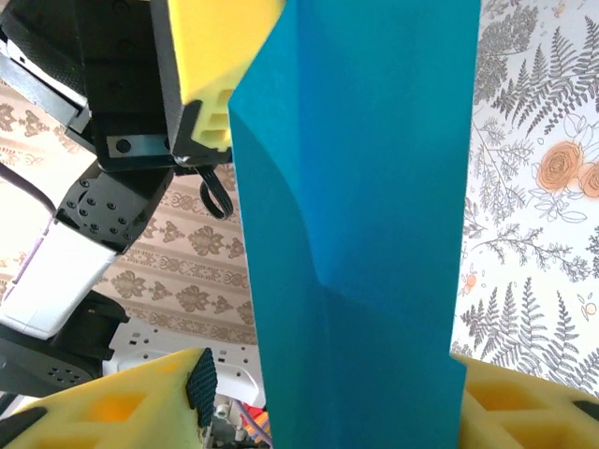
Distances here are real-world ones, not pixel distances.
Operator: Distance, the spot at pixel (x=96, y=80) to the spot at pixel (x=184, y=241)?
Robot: 62.8 centimeters
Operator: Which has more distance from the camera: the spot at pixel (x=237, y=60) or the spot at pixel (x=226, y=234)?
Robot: the spot at pixel (x=226, y=234)
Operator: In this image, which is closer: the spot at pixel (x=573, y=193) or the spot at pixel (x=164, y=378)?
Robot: the spot at pixel (x=164, y=378)
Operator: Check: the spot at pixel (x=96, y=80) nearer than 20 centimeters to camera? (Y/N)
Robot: Y
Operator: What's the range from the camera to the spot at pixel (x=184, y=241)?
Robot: 74.4 centimeters
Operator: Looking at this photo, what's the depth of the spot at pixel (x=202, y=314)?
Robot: 79.3 centimeters
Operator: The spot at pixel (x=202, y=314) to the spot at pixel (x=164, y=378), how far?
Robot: 76.3 centimeters
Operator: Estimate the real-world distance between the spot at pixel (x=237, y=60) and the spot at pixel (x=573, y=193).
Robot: 28.1 centimeters
